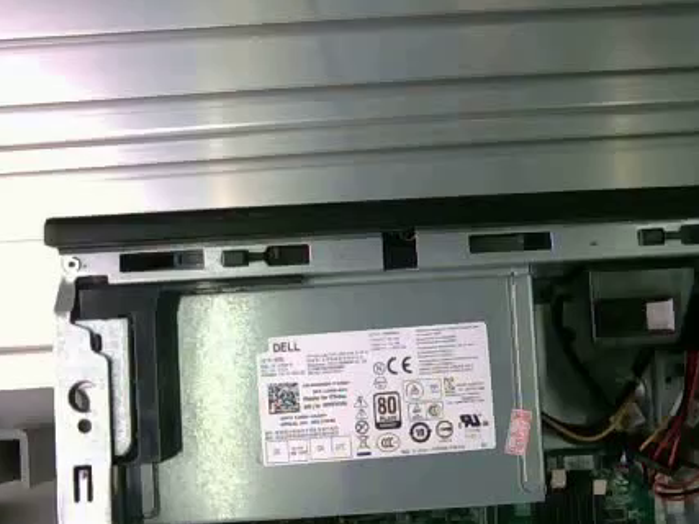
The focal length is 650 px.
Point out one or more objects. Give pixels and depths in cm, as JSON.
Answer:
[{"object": "power-supply box", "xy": [359, 393], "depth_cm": 21.2}]

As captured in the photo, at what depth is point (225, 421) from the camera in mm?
214

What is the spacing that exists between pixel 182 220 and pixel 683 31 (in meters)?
0.335

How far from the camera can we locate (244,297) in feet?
0.714

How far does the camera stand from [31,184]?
0.397 metres

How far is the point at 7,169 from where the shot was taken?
399 mm

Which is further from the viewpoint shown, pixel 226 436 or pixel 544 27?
pixel 544 27

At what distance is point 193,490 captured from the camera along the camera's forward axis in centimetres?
21.1

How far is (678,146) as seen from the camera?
378 mm

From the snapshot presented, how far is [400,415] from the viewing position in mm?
211

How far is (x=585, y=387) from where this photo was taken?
0.352 meters

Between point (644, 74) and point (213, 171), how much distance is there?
26.3 centimetres

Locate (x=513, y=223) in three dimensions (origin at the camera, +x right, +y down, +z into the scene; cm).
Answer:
(5.3, -1.2, 20.7)

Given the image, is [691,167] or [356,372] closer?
[356,372]

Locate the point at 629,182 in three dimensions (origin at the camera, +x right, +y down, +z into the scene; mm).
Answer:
(166, -47, 377)

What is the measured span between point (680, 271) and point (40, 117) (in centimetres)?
36.0

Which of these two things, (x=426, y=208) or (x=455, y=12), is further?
(x=455, y=12)

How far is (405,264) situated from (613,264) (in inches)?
2.75
